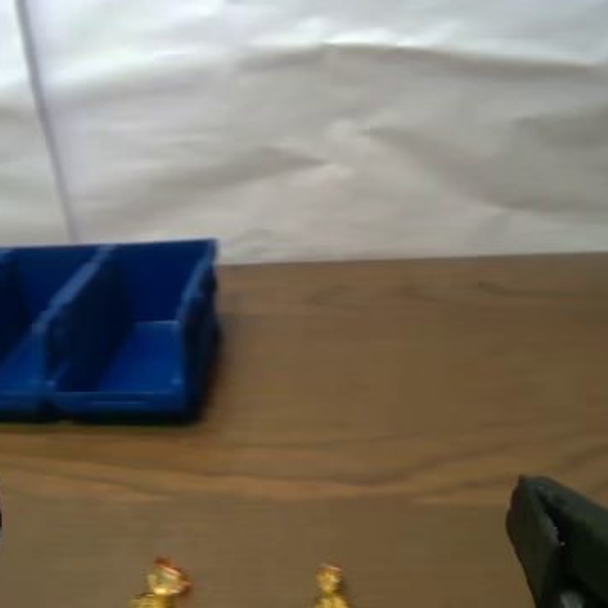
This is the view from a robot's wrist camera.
Input: quick check: the blue tray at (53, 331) left or right of the tool tip
Output: left
Input: After a 100 mm push forward along its pointing axis, is the end effector still shy of the blue tray? Answer yes or no.
Output: yes
